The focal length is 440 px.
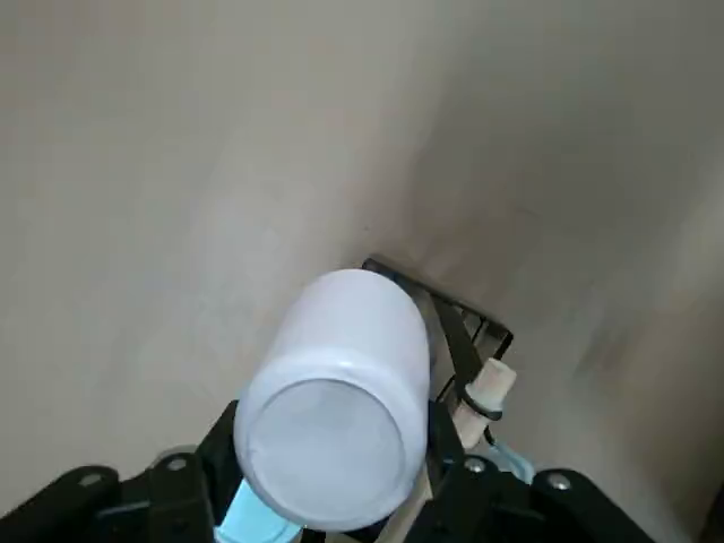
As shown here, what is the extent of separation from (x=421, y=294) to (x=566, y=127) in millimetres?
169

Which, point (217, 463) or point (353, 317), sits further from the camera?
point (353, 317)

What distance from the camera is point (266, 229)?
35.0 cm

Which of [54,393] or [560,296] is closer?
[560,296]

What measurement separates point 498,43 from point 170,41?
0.245 metres

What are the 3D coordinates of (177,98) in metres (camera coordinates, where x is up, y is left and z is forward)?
(0.137, 0.143, 0.334)

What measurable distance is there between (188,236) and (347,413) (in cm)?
27.7

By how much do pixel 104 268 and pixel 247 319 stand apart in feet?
0.407

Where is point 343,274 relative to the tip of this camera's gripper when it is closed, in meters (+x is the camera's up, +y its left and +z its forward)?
(0.052, 0.001, 0.032)

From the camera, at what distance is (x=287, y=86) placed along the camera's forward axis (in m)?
0.331

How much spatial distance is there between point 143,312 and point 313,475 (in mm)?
293

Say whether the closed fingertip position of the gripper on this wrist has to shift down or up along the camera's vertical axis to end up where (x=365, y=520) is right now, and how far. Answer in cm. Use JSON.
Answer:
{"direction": "down", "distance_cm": 2.2}

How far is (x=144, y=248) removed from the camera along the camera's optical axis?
355mm

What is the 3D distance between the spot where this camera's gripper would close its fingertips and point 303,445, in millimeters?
33

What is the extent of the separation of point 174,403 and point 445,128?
319mm

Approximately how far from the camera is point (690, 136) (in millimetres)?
329

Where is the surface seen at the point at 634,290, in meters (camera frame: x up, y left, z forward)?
(-0.010, -0.217, 0.351)

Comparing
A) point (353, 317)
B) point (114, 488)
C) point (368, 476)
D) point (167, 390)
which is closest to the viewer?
point (114, 488)

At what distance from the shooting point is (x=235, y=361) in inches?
14.53

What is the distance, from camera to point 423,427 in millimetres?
124

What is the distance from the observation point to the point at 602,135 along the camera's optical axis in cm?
33.1

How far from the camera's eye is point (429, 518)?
0.260 ft

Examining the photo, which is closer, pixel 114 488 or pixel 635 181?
pixel 114 488

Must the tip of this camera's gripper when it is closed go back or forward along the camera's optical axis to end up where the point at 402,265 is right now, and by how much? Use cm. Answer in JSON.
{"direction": "forward", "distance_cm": 19.6}

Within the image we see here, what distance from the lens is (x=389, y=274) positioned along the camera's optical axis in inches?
13.87

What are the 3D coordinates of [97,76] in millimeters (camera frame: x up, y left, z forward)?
(154, 204, 332)

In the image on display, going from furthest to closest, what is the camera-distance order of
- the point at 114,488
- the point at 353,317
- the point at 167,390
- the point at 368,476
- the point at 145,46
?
the point at 167,390, the point at 145,46, the point at 353,317, the point at 368,476, the point at 114,488
